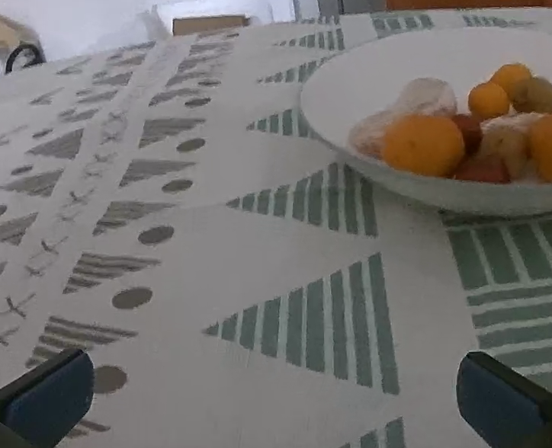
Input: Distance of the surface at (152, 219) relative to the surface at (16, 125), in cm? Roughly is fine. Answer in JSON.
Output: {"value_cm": 23}
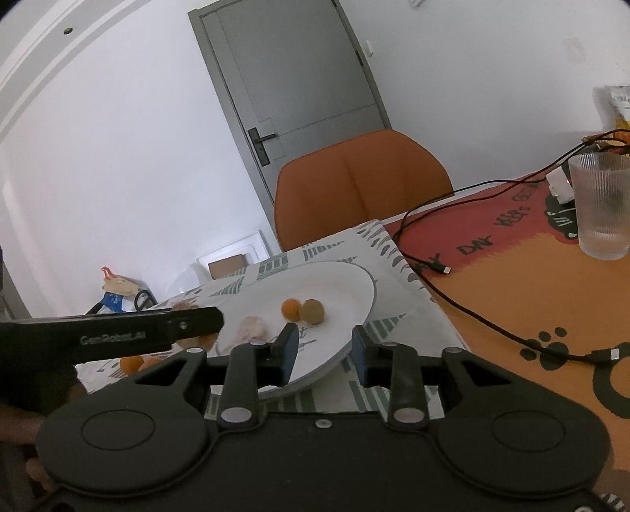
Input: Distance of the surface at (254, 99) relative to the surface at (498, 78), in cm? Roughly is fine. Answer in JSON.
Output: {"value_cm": 129}
